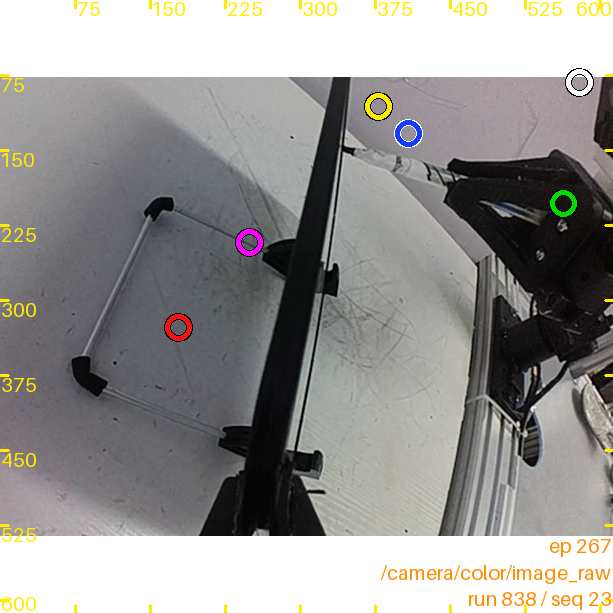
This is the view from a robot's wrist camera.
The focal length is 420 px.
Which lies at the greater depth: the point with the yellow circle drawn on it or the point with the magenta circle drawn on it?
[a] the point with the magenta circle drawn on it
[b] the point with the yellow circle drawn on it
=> b
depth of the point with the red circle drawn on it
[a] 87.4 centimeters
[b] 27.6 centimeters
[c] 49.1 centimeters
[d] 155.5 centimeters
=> b
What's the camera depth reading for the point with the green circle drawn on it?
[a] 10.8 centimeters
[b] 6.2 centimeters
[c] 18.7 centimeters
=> c
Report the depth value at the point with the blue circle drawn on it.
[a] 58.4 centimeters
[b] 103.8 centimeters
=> a
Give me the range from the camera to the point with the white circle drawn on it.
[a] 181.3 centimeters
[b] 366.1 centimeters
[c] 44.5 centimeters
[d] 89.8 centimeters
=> c
